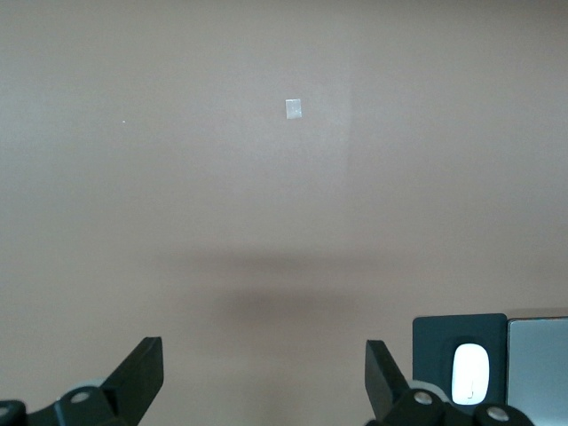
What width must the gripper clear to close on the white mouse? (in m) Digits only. 0.059
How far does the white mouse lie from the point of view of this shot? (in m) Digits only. 0.583
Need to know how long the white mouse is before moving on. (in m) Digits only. 0.109
